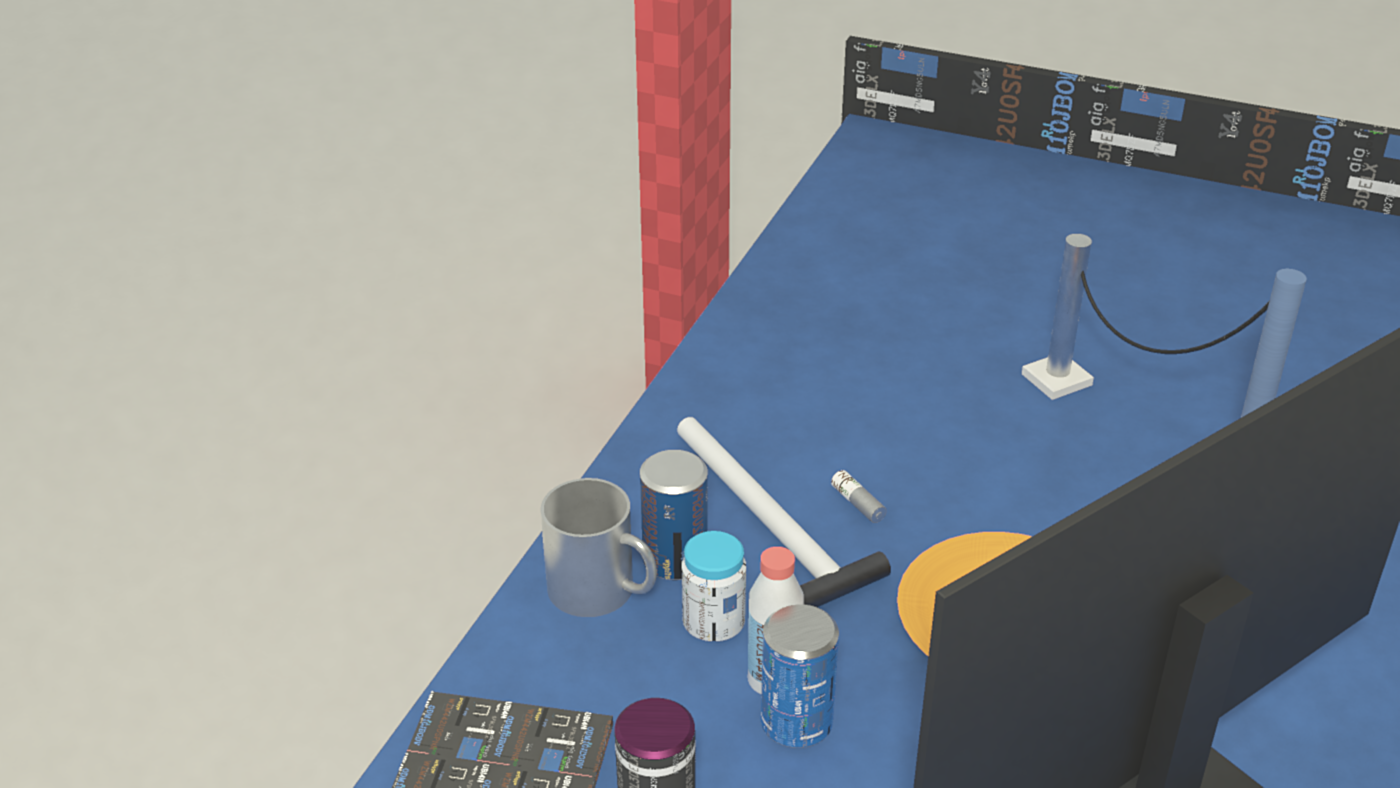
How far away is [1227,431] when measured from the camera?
1146 mm

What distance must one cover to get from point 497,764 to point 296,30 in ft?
11.74

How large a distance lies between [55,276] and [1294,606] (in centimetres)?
297.9

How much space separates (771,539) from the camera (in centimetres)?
170.4

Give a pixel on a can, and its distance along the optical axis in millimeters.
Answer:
[798, 675], 1420 millimeters

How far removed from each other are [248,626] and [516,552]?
46.9 cm

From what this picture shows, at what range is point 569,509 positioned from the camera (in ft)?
5.36

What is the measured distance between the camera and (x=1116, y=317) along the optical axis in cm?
202.5

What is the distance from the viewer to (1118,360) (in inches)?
76.90

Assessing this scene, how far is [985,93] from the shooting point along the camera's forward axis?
2.35 metres

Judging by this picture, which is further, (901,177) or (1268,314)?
(901,177)

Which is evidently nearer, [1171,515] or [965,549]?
[1171,515]

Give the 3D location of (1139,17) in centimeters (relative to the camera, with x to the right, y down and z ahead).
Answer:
(124.7, -106.9, 467.4)

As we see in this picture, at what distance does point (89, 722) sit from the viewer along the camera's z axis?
8.497ft

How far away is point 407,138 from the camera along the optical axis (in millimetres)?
4117

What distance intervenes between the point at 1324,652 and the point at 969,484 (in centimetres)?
39.5

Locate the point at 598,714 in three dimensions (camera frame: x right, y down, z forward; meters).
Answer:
(-0.092, 0.291, 1.497)

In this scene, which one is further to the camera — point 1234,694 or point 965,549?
point 965,549
